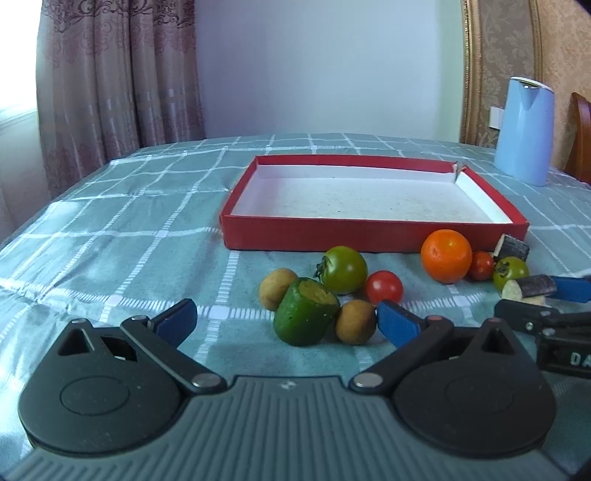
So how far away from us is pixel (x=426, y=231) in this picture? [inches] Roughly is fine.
It's roughly 8 inches from the lens.

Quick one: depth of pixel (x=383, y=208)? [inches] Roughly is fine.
Roughly 12 inches from the viewpoint.

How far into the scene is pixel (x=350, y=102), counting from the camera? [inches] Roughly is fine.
The depth is 42 inches.

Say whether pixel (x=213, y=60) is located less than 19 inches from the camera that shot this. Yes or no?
no

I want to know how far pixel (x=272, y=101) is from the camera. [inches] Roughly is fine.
Pixel (x=272, y=101) sits about 45 inches away.

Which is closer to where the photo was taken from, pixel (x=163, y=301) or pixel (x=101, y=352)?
Pixel (x=101, y=352) is the nearer one.

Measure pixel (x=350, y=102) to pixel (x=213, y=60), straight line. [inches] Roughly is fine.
Close to 27 inches.

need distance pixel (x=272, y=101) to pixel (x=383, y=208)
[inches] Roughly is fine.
approx 41 inches

